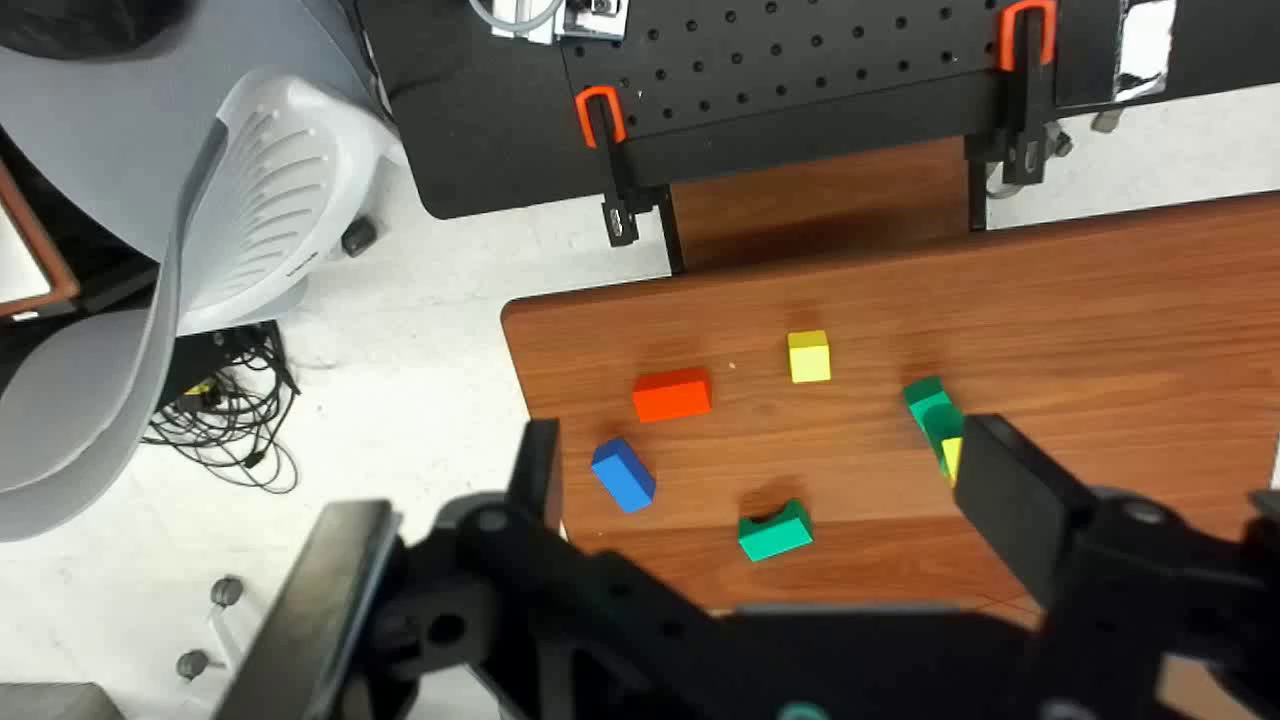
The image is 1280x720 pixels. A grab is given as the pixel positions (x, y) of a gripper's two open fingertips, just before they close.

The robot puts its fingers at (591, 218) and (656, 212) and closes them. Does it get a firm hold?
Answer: Yes

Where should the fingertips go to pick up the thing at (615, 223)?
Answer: [[591, 172], [641, 163]]

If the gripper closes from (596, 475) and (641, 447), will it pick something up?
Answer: Yes

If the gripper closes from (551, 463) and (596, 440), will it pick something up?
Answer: No

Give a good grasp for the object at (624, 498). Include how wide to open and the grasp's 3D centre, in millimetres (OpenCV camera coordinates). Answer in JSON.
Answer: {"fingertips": [[604, 497], [647, 442]], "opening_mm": 80, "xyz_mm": [-14, 101, 680]}

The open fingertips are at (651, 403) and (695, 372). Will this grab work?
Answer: No

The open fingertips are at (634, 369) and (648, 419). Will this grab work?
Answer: Yes

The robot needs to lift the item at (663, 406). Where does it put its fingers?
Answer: [[631, 408], [717, 366]]

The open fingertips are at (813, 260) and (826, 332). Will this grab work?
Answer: No

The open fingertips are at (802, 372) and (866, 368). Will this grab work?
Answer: No

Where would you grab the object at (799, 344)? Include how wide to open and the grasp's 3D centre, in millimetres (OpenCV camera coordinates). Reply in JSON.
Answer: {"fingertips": [[777, 355], [841, 349]], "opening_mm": 50, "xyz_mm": [137, -8, 593]}

